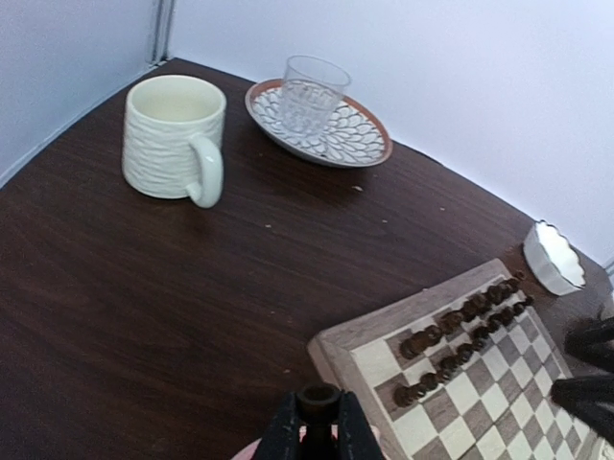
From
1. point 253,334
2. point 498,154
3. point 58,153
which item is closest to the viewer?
point 253,334

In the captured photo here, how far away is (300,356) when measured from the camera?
0.785ft

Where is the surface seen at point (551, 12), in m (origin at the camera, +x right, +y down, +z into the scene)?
(0.370, -0.356, 0.328)

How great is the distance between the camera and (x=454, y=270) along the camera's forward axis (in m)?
0.369

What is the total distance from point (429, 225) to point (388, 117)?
0.757 ft

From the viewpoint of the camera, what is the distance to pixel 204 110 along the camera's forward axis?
0.287 metres

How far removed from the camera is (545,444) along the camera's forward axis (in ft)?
0.732

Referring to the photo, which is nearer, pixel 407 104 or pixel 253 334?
pixel 253 334

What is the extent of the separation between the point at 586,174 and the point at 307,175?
586 mm

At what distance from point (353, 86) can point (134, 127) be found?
0.381 meters

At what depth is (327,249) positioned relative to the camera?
0.318m

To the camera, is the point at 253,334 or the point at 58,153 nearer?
the point at 253,334

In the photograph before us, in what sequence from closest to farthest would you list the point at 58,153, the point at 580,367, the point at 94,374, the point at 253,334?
the point at 94,374 < the point at 253,334 < the point at 58,153 < the point at 580,367

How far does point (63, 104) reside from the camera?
0.318 meters

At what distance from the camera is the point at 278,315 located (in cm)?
25.6

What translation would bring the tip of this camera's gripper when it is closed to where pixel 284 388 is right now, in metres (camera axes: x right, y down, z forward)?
(-0.024, 0.056, 0.126)

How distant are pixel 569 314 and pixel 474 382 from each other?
0.329 m

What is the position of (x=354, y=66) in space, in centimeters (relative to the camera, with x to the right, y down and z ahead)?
(6.3, -28.3, 47.6)

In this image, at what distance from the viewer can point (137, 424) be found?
165mm

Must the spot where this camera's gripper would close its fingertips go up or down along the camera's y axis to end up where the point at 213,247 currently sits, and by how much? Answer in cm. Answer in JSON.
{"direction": "up", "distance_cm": 4.6}

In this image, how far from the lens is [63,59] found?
0.915 ft

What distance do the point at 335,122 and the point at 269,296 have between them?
315mm

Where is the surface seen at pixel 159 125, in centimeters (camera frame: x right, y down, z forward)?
(-12.5, -9.1, 22.6)

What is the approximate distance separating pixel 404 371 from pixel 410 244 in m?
0.171

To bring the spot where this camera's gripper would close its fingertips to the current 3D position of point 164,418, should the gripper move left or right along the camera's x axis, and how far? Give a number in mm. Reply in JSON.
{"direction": "left", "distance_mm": 101}

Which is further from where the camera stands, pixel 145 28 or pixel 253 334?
pixel 145 28

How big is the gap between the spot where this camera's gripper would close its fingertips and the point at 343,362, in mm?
135
